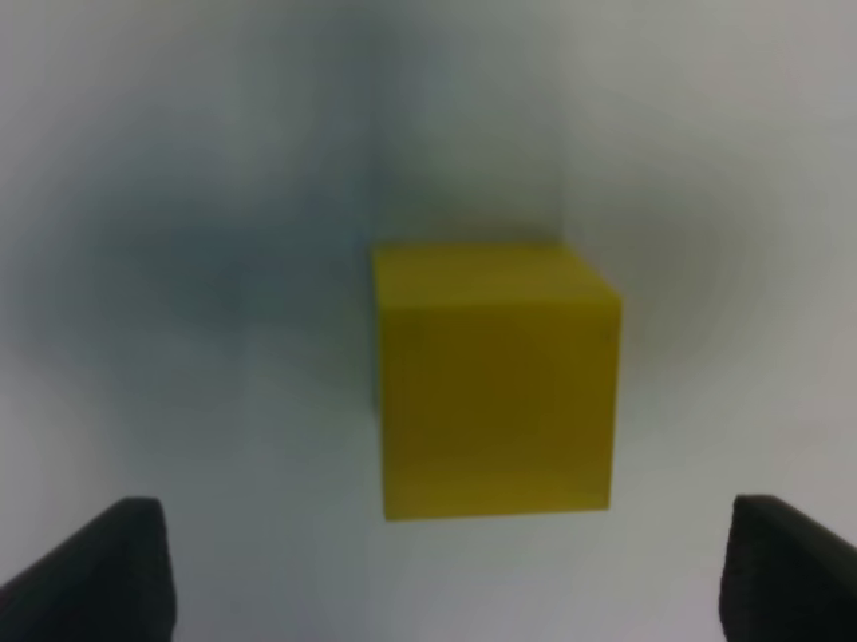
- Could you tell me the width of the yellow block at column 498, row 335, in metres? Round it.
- 0.04m.
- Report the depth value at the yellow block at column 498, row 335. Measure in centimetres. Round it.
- 14cm.
